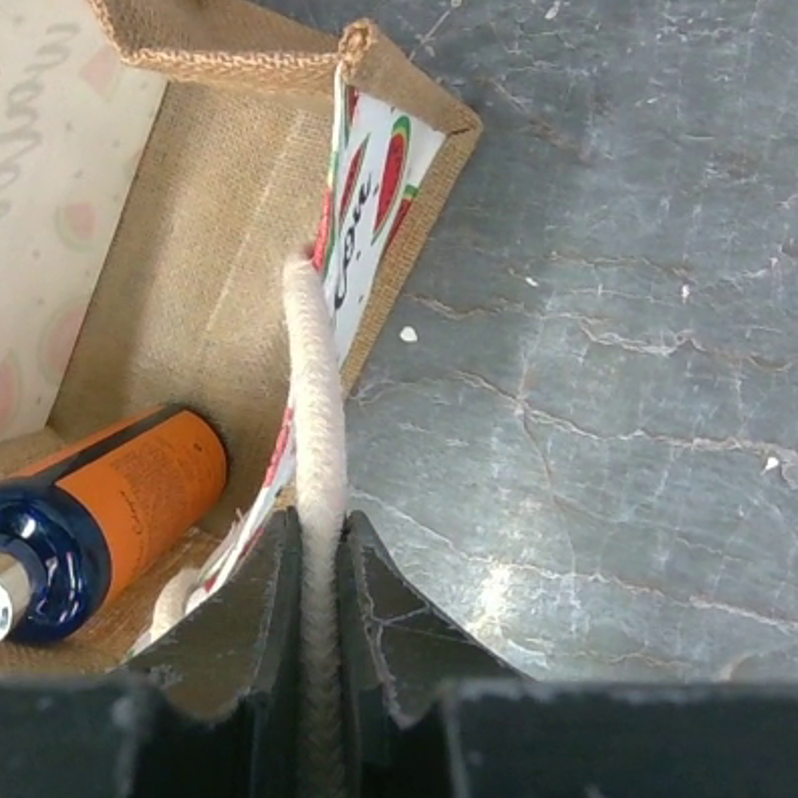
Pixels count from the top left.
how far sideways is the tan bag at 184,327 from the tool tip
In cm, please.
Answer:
Left: 6.3 centimeters
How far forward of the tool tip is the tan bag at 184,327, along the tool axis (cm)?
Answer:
18.6 centimeters
